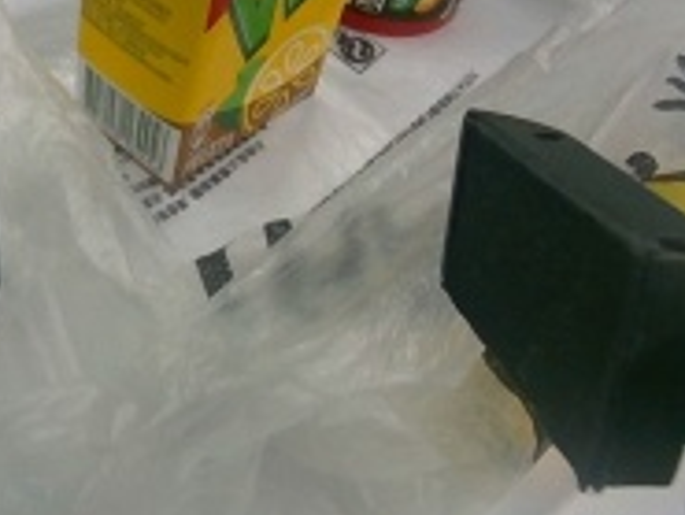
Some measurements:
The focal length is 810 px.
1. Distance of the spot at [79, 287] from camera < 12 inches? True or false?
true
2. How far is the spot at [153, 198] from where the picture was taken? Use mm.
209 millimeters
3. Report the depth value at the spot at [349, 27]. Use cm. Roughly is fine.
27 centimeters
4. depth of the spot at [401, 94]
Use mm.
263 millimeters
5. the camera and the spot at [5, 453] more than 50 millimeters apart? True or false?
true
